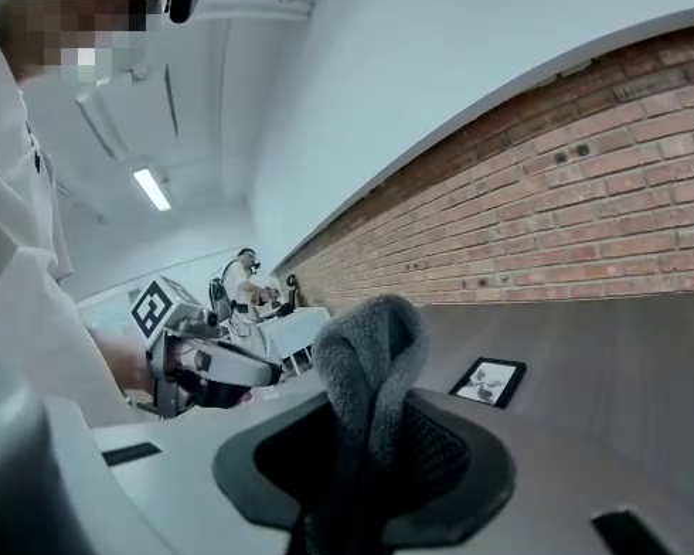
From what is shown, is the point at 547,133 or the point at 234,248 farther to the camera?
the point at 234,248

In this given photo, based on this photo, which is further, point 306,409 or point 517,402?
point 517,402

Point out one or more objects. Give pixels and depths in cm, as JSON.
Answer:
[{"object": "grey cloth", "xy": [368, 353], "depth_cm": 8.5}]

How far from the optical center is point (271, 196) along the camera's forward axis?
2529mm

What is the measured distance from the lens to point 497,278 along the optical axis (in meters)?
0.704

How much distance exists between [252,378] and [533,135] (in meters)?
0.907

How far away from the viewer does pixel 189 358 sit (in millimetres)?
202

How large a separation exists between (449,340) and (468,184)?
58.7 cm

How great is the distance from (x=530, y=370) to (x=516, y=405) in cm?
10.9

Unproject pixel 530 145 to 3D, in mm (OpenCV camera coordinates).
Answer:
(564, -431, 469)

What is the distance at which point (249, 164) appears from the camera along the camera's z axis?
10.281 feet

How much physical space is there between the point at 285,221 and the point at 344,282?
3.409ft

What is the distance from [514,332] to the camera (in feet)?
1.590

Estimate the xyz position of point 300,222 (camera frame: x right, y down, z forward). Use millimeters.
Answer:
(-421, -494, 1915)

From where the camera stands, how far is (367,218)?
1.315 metres

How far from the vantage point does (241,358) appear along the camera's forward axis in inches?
8.43

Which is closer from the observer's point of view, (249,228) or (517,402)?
(517,402)

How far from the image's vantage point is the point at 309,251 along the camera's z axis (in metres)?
2.343
